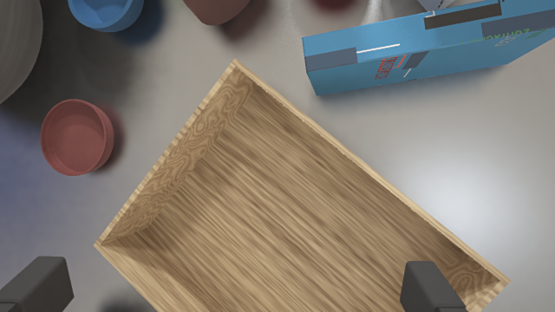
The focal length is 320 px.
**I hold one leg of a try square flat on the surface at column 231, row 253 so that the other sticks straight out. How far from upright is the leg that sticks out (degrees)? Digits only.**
0

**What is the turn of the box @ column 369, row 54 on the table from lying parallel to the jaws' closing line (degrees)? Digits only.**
8

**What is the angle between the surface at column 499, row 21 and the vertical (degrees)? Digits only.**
90

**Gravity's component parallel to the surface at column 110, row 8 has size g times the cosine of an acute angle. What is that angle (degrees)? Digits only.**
90

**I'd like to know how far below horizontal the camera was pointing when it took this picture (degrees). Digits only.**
78

